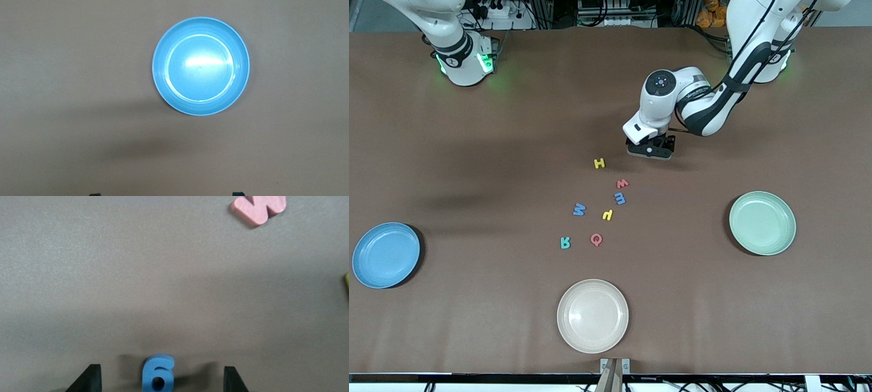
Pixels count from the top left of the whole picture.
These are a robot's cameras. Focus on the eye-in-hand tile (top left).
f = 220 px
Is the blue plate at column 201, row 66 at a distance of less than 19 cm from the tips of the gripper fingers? Nope.
